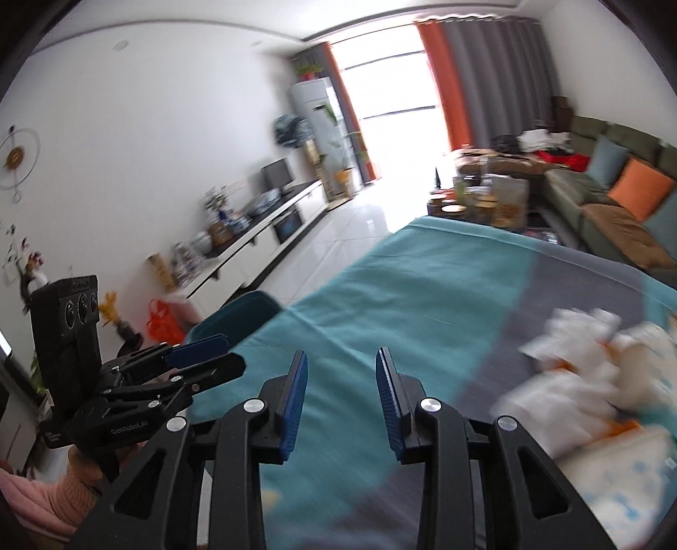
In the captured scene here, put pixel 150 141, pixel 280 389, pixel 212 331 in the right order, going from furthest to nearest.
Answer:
pixel 150 141, pixel 212 331, pixel 280 389

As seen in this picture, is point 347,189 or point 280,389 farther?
point 347,189

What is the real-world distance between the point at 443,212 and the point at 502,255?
0.776 meters

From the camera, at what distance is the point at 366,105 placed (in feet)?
10.472

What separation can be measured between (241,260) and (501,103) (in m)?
3.420

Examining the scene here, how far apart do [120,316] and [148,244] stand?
1.801 feet

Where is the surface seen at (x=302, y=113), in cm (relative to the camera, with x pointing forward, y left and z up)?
(290.9, 46.2, 209.7)

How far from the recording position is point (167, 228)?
165.3cm

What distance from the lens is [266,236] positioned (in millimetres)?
2123

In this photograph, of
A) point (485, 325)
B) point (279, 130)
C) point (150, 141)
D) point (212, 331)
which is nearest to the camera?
point (485, 325)

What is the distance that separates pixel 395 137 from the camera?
3375mm

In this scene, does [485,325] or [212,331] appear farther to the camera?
[212,331]

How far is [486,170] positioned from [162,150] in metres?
2.360

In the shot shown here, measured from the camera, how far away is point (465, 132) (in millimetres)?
2702

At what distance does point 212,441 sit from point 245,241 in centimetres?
200.9

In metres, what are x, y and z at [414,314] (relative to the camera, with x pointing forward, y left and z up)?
(0.259, -0.078, -0.040)

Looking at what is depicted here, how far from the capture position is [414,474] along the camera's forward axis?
130 mm

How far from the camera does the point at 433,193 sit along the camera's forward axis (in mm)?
1298

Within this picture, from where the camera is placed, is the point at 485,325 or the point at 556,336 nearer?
the point at 556,336

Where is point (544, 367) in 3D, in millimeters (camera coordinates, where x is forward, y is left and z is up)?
(154, -168, -72)

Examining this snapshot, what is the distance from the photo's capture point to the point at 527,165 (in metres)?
1.558

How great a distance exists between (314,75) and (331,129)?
89.6 centimetres

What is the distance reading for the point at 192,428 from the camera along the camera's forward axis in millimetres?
62
